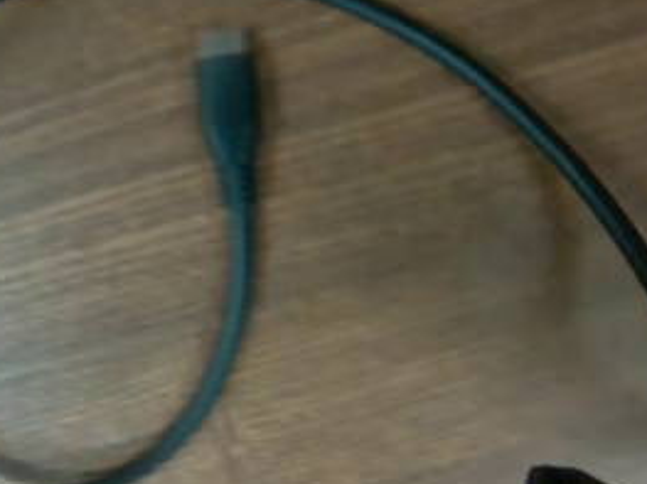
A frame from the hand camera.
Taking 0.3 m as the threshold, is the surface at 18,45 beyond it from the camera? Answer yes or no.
No.

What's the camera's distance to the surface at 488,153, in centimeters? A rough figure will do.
It's roughly 21 cm from the lens.

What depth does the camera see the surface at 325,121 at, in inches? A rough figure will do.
It's about 8 in away.

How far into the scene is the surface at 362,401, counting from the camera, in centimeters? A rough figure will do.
The depth is 21 cm.

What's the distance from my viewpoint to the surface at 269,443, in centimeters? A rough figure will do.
Approximately 21 cm.

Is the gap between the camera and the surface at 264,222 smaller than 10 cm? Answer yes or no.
No.

